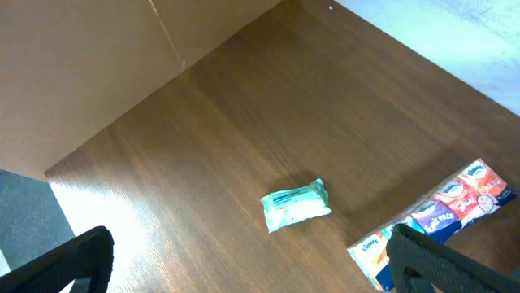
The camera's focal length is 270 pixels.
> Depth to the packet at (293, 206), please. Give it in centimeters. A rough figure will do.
44 centimeters
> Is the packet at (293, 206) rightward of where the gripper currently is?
Yes
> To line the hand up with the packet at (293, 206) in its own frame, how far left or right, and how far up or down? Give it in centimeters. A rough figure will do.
Right: 6 centimeters, then down: 21 centimeters
